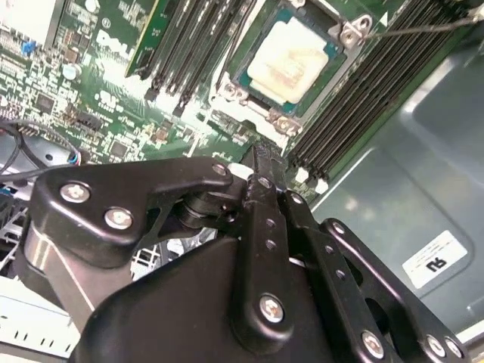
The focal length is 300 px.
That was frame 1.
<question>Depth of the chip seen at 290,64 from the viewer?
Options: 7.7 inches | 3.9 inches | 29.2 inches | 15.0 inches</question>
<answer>7.7 inches</answer>
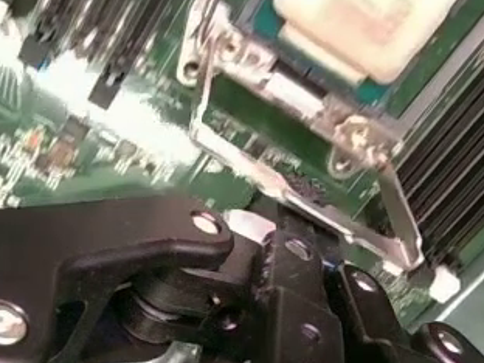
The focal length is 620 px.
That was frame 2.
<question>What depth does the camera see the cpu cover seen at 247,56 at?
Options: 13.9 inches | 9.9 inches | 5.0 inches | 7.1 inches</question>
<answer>7.1 inches</answer>
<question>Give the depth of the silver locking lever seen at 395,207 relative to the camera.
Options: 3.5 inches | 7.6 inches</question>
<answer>7.6 inches</answer>
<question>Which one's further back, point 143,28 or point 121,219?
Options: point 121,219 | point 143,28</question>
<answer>point 143,28</answer>
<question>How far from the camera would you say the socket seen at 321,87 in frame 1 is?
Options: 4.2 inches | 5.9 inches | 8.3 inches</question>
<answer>8.3 inches</answer>
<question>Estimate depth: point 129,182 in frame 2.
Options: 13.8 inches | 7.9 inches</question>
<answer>7.9 inches</answer>
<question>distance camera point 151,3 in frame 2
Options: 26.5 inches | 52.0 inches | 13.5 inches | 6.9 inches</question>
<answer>6.9 inches</answer>
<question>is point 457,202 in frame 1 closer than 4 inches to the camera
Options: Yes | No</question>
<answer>No</answer>
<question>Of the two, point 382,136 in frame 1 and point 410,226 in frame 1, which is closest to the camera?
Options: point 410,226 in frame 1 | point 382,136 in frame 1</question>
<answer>point 410,226 in frame 1</answer>
